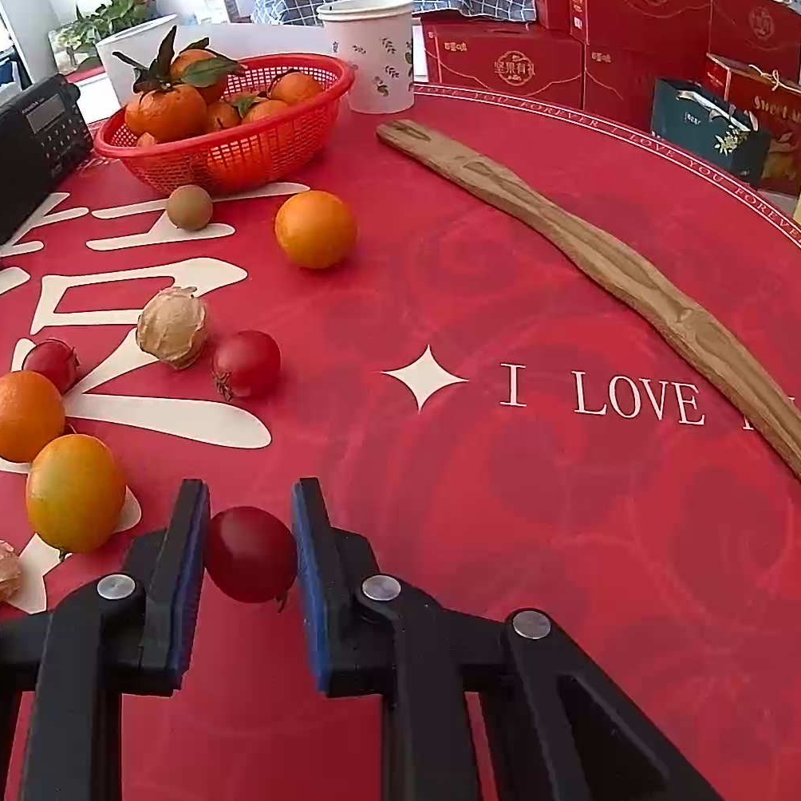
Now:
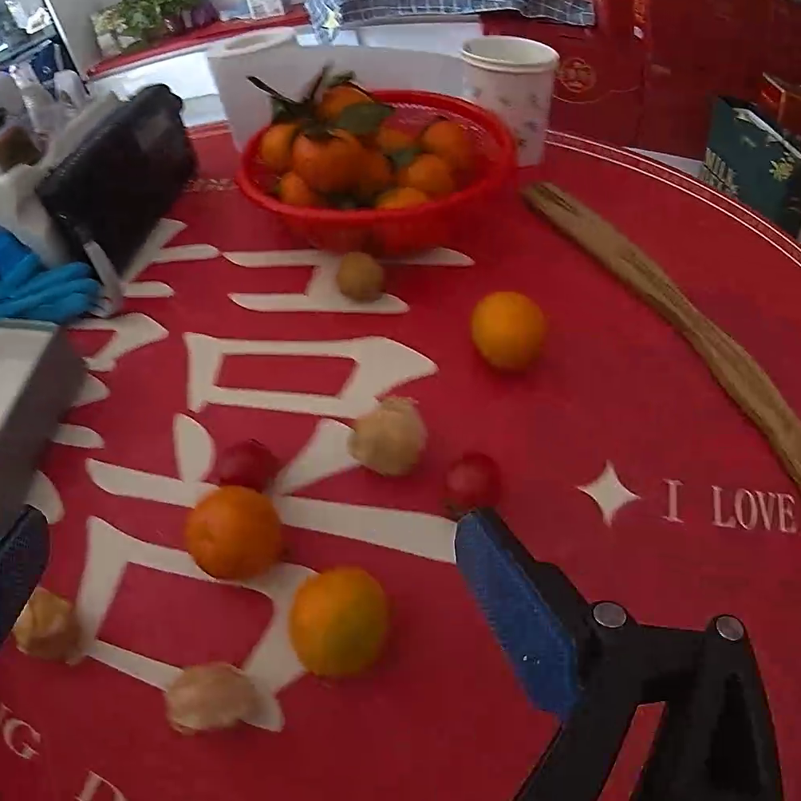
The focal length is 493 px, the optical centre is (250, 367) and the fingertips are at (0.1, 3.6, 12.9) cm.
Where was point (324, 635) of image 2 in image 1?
[43, 493]
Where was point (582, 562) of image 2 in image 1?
[379, 448]
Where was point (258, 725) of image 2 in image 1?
[21, 606]
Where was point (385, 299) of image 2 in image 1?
[214, 226]
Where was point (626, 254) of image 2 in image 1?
[472, 164]
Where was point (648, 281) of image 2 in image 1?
[493, 183]
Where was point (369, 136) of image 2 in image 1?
[213, 89]
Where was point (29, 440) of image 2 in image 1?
out of view
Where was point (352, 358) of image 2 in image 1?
[171, 276]
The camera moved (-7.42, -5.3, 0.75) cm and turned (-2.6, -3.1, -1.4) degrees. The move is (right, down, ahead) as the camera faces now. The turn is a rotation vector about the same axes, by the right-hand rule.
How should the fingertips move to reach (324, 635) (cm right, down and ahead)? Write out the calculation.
Same point in image 1: (43, 493)
Lens distortion: too large to triangulate
Depth by eye ~ 13.3 cm
Right of the camera ~ 2.2 cm
Down from the camera ~ 8.1 cm
From the fingertips = (right, down, depth) - fingertips = (2.2, 8.1, 13.3) - (0.1, 3.6, 12.9) = (2.1, 4.5, 0.4) cm
Would closing now pinch that exact spot? no
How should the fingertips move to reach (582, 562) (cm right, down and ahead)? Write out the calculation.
Same point in image 1: (379, 448)
Lens distortion: too large to triangulate
Depth by eye ~ 14.3 cm
Right of the camera ~ 12.4 cm
Down from the camera ~ 7.2 cm
From the fingertips = (right, down, depth) - fingertips = (12.4, 7.2, 14.3) - (0.1, 3.6, 12.9) = (12.3, 3.6, 1.4) cm
Would closing now pinch that exact spot? no
